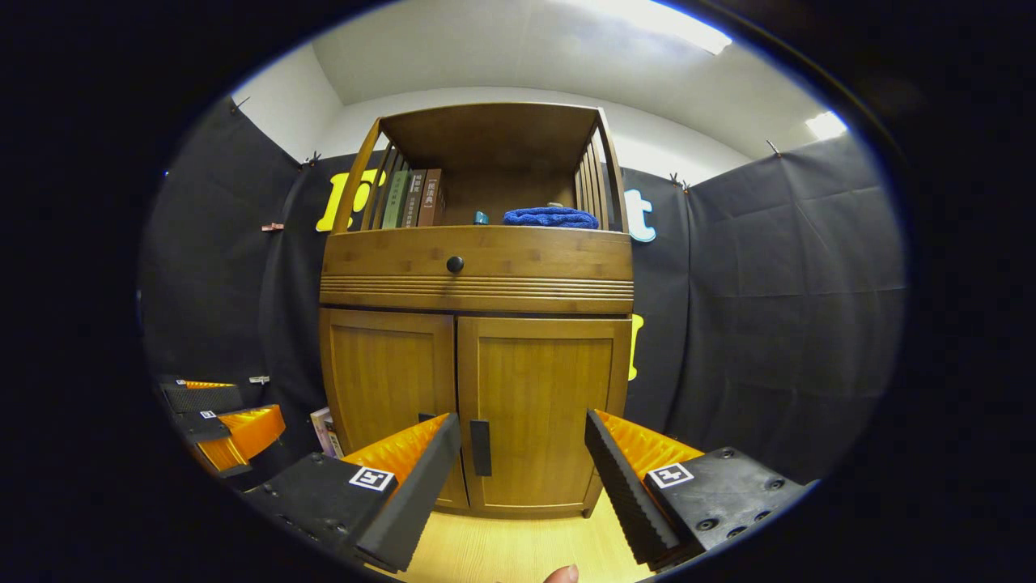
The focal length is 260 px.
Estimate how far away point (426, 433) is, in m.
0.116
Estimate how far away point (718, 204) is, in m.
0.903
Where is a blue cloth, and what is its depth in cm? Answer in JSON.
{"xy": [548, 215], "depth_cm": 49.1}
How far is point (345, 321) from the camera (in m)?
0.370
